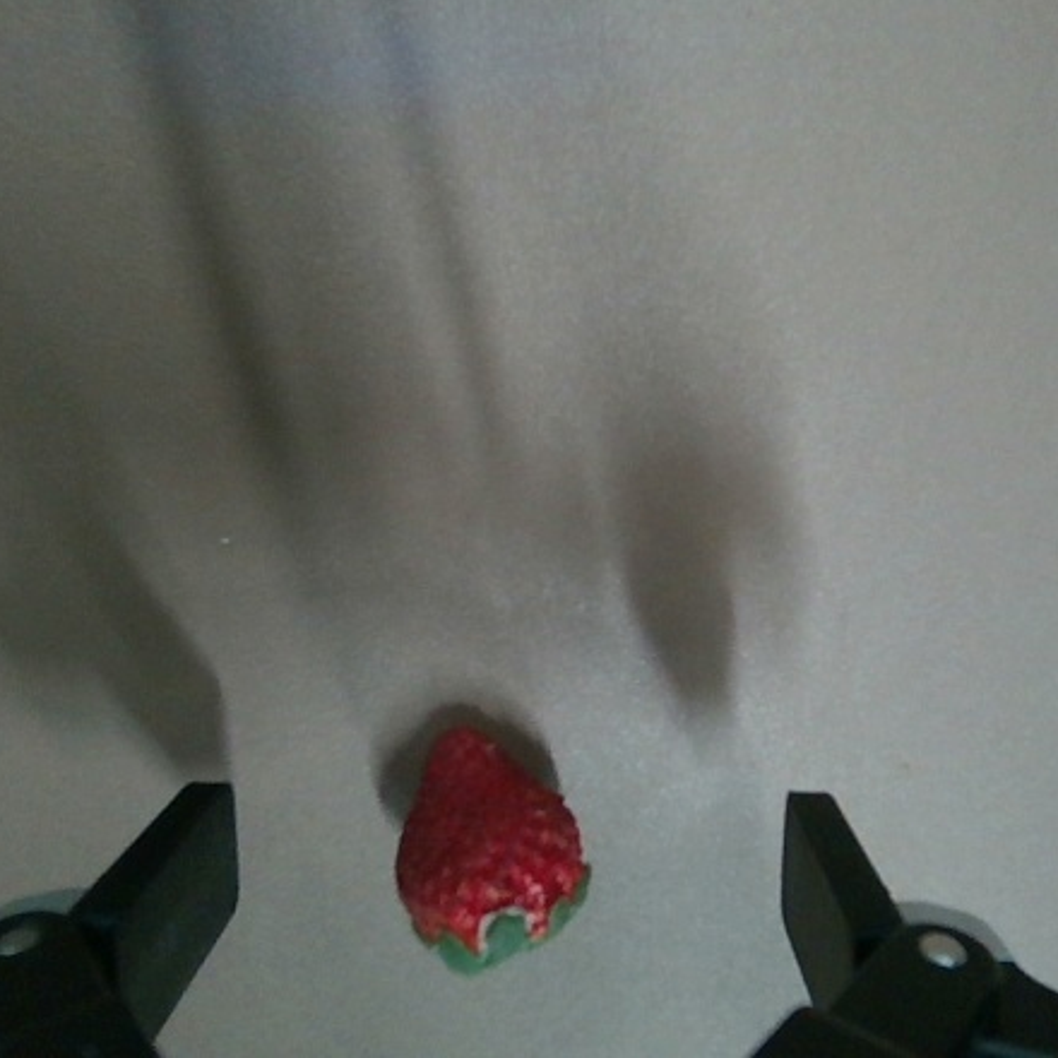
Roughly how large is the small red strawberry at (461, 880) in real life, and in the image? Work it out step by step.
True size ≈ 2.9 cm
Opposite edges: (419, 934), (539, 784)
Size in pixels = √((539 − 419)² + (934 − 784)²) = 192 px
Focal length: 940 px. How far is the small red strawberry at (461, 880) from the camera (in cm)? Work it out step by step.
Distance from the camera = focal length × true size / size in pixels = 940 × 2.9 / 192 = 14.2 cm
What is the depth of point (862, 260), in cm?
14.7
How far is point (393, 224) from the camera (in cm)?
13.8
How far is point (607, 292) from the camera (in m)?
0.14
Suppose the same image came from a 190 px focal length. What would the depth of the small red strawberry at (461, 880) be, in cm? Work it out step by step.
Distance from the camera = focal length × true size / size in pixels = 190 × 2.9 / 192 = 2.9 cm
